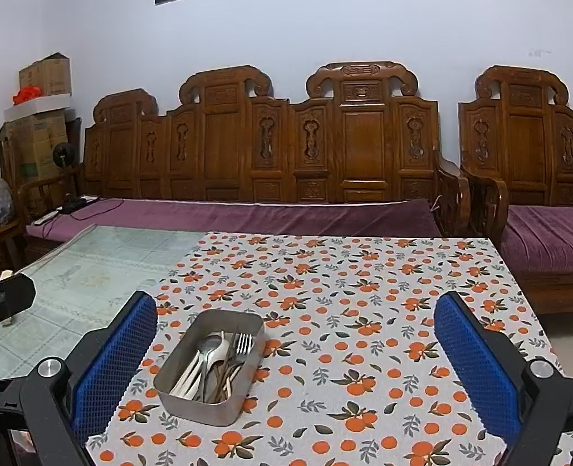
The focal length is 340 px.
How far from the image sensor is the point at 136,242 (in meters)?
1.030

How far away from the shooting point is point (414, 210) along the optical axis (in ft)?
4.475

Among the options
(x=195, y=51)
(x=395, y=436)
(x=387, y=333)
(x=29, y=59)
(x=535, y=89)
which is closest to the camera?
(x=395, y=436)

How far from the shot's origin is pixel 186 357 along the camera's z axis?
0.536 meters

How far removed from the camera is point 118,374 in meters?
0.087

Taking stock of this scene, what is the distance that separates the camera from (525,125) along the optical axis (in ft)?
4.154

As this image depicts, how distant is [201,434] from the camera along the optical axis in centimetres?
40.9

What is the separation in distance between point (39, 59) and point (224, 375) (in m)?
2.742

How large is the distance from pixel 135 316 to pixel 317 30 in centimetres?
167.3

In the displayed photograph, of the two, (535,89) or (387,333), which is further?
(535,89)

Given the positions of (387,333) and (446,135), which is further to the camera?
(446,135)

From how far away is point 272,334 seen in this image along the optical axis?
61.1 cm

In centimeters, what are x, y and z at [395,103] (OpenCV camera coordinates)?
(49.8, -58.4, 143.7)

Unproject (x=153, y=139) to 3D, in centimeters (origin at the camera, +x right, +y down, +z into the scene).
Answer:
(-76.1, -51.9, 180.7)

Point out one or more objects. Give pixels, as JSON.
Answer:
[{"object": "tin", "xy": [209, 404]}]

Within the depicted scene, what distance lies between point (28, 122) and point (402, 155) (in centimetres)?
218.3

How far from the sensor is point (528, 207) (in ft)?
4.178

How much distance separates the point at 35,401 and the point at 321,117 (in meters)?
1.609
